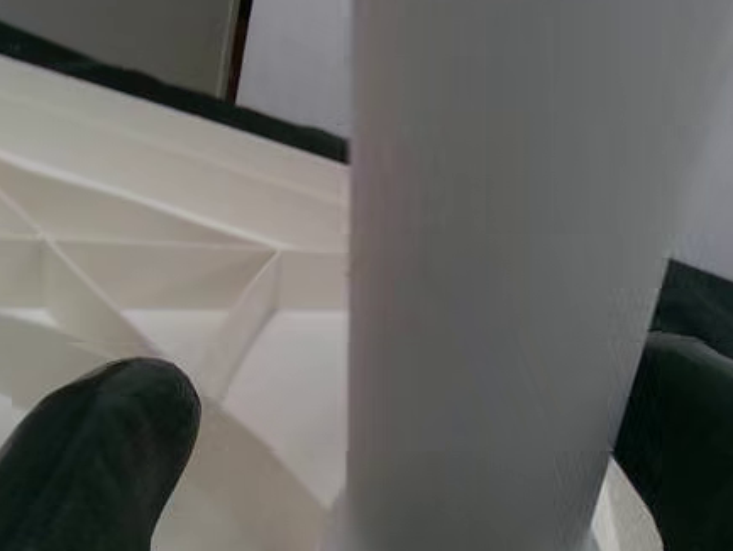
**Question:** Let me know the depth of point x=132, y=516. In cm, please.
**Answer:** 7.2 centimetres.

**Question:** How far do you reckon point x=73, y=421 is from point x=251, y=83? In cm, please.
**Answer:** 48.6 centimetres.

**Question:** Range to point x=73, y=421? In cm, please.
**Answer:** 7.0 centimetres.

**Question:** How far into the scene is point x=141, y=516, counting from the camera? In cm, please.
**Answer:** 7.4 centimetres.

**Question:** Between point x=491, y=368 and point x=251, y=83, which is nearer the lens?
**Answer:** Point x=491, y=368.

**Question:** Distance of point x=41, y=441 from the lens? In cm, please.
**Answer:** 6.7 centimetres.

